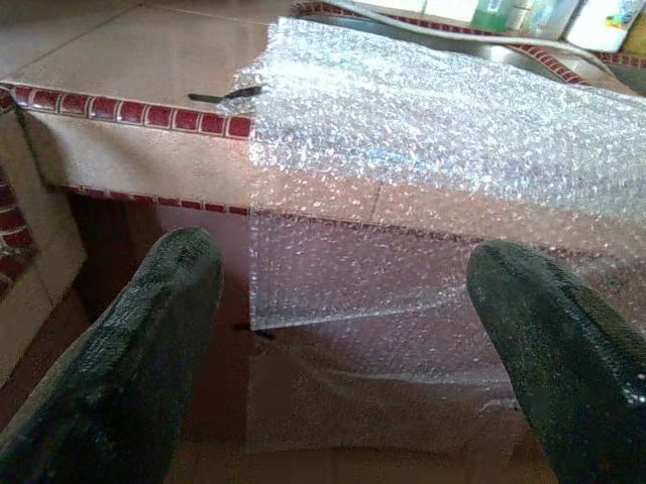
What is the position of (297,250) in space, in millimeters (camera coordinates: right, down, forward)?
(-27, 7, 359)

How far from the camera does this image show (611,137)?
0.341m

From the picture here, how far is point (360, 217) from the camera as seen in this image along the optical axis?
322 millimetres

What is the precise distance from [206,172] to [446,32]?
22.25 inches

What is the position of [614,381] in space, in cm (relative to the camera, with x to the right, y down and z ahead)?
(4.2, 2.0, 5.9)

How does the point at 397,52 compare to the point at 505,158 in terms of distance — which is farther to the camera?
the point at 397,52

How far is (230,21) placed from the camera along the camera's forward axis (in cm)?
51.2

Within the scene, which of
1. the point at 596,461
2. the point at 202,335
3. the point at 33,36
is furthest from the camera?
the point at 33,36

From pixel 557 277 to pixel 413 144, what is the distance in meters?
0.236

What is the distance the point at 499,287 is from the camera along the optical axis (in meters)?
0.090

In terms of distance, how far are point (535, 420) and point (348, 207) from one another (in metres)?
0.246

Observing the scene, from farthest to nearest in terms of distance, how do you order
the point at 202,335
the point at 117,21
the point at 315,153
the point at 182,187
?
the point at 117,21
the point at 182,187
the point at 315,153
the point at 202,335

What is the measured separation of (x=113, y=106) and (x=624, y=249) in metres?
0.428

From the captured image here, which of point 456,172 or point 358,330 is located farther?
point 358,330

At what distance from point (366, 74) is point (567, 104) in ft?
0.610

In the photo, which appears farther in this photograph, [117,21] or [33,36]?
[117,21]

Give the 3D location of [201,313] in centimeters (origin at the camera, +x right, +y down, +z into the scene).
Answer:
(-2.7, 1.5, 8.5)

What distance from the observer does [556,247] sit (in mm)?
342

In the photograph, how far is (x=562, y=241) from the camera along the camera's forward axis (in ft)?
1.105

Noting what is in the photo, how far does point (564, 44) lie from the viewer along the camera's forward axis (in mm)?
693

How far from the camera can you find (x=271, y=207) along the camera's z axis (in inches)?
12.52

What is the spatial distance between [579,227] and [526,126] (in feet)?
0.303

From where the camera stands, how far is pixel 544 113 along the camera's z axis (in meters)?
0.351
